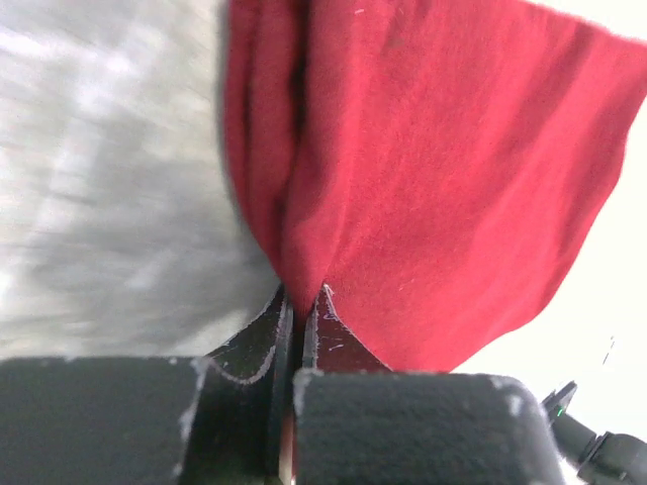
* **which nearer the point at (136, 62) or the point at (387, 174):** The point at (136, 62).
* **closest between the point at (619, 466) and the t-shirt at pixel (425, 172):** The t-shirt at pixel (425, 172).
* **camera range to the point at (603, 423):** 81.8 cm.
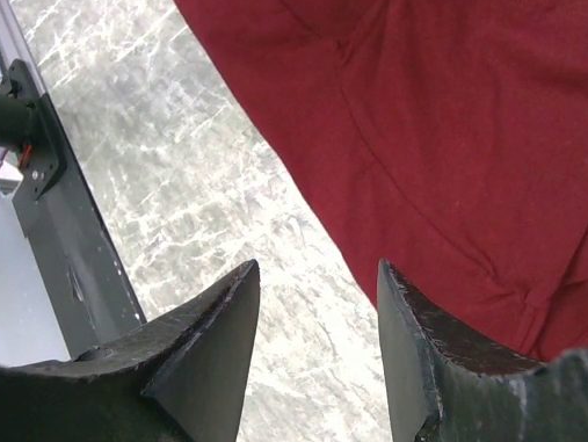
* **which nearer the point at (203, 275) or the t-shirt at pixel (474, 115):** The t-shirt at pixel (474, 115).
* **closest between the point at (255, 437) and the point at (79, 190):** The point at (255, 437).
* **camera range to the point at (585, 302):** 23.0 cm.
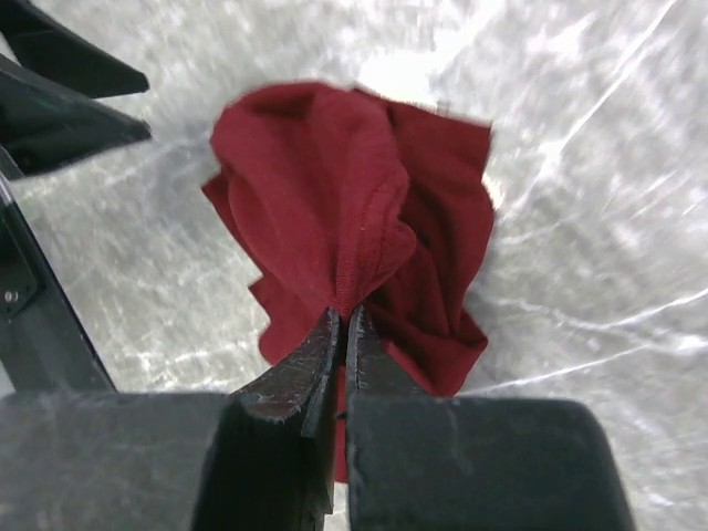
* **which nearer the point at (662, 248) or the point at (283, 333):** The point at (662, 248).
* **closest between the point at (136, 174) and the point at (666, 389):** The point at (666, 389).
* **camera range to the point at (592, 47):** 29.9 cm.
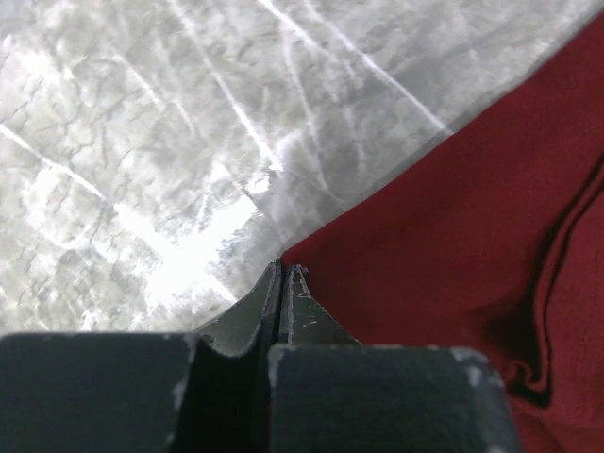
* **which nearer the point at (426, 389) or the t-shirt at pixel (472, 237):** The point at (426, 389).
* **camera range to the point at (125, 267):** 15.5 cm.
